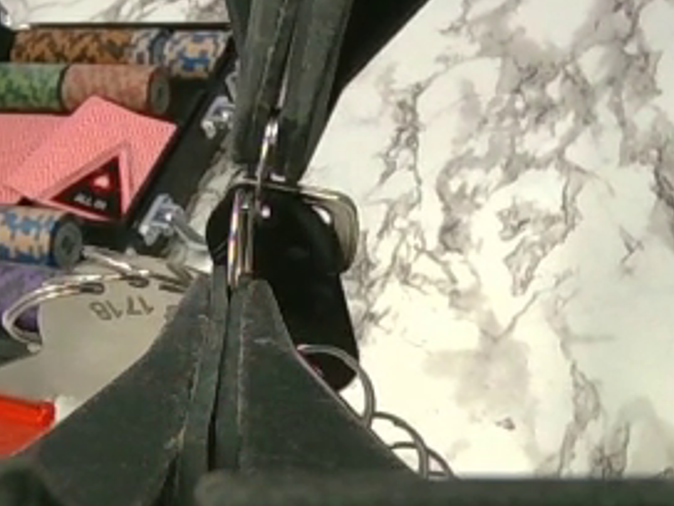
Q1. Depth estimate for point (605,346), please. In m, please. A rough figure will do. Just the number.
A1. 0.49

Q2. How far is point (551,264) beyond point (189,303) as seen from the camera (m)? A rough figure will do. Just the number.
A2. 0.39

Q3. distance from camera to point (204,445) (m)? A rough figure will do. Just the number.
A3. 0.09

